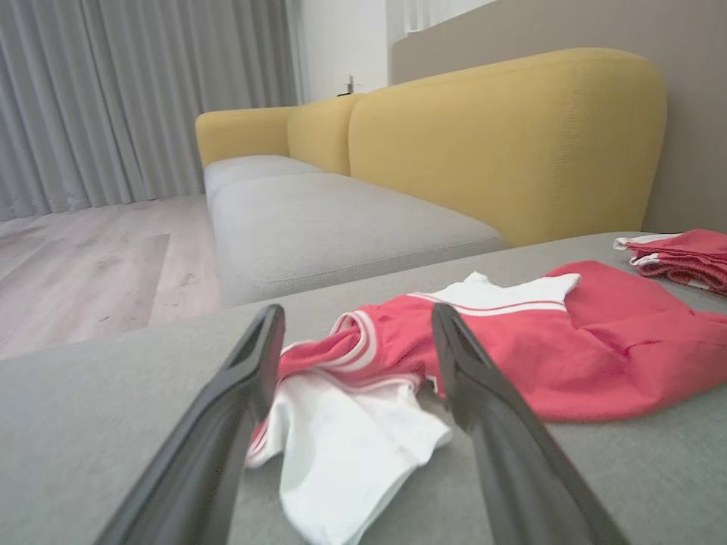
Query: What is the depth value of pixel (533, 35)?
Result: 106.1 cm
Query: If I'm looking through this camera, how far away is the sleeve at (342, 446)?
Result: 20.3 cm
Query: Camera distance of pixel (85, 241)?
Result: 216.3 cm
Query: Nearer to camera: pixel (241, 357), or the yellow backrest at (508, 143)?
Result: pixel (241, 357)
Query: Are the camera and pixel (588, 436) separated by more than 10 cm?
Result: yes
